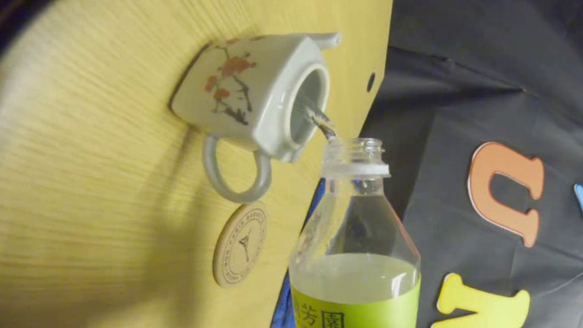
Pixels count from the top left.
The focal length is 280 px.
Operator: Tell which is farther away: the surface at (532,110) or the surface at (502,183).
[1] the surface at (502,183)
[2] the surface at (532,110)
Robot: [2]
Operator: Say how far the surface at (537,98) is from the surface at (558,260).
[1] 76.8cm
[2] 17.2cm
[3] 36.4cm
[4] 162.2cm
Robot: [1]
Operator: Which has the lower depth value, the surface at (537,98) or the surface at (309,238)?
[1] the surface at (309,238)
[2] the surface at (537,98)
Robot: [1]
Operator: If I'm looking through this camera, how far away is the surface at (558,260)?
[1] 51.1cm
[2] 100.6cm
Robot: [1]
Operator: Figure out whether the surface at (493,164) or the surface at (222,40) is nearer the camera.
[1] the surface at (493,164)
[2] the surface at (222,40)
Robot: [2]
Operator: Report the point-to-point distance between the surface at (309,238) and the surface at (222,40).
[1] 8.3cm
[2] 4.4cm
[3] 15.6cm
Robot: [3]
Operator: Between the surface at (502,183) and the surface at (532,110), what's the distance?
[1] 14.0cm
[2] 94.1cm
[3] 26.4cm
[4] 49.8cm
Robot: [4]
